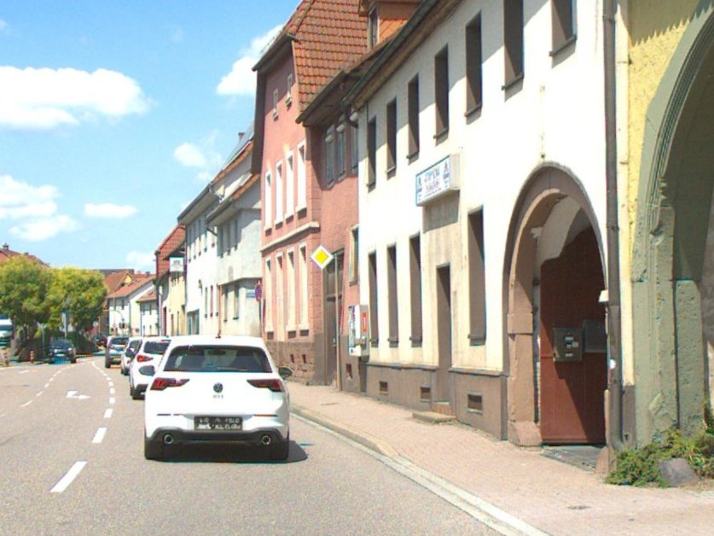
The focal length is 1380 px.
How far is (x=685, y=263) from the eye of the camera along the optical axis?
13244 millimetres

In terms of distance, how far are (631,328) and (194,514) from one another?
186 inches

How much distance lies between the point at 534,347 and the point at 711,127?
222 inches

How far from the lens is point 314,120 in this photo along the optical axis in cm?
3597

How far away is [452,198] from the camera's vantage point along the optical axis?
21.1 meters

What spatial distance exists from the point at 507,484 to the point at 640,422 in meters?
1.43

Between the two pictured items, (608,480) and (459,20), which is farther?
(459,20)

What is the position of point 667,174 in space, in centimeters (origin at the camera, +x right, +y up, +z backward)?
(292, 84, -1299)

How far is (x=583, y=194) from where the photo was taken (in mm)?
14996

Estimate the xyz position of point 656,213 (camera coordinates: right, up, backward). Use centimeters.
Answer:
(285, 49, -1311)

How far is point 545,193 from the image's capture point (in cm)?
1652

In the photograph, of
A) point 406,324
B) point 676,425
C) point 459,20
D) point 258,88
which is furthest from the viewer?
point 258,88

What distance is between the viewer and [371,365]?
2819 cm

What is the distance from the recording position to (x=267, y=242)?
146 feet

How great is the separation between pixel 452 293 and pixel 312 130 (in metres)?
15.8

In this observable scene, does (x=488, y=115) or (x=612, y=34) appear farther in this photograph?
(x=488, y=115)

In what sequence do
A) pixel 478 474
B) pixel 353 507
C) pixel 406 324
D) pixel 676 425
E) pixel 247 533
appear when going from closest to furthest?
pixel 247 533, pixel 353 507, pixel 676 425, pixel 478 474, pixel 406 324

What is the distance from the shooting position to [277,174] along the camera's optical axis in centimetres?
4283

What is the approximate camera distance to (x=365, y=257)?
95.0 ft

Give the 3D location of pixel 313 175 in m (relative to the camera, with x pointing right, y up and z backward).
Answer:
(-1.16, 2.35, -36.99)

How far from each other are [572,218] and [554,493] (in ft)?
18.3

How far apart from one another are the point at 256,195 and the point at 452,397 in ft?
97.9

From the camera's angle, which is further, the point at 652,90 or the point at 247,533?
the point at 652,90
